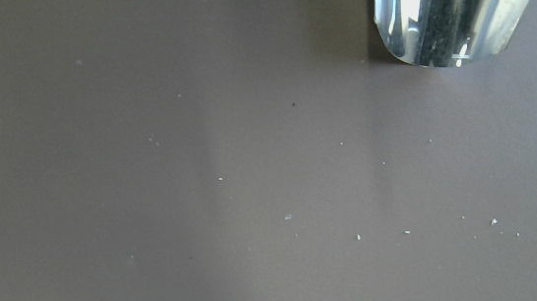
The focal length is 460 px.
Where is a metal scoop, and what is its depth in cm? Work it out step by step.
Position in the image: (436, 19)
Opposite edges: (374, 20), (518, 20)
Apparent span = 518 - 374 = 144 px
Actual span ≈ 7.2 cm
Depth = focal length · actual span / apparent span = 460 · 7.2 / 144 = 23.0 cm
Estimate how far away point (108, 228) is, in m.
0.254
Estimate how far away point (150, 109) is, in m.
0.242
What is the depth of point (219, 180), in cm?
25.4
